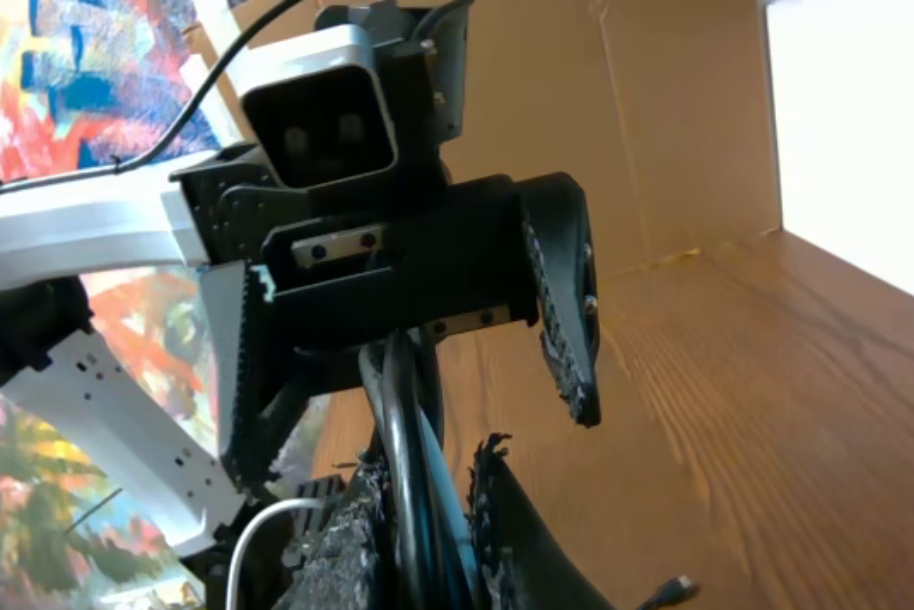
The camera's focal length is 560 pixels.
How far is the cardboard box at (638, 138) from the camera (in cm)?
87.4
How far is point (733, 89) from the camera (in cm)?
82.9
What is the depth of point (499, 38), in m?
0.81
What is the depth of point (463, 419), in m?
0.75
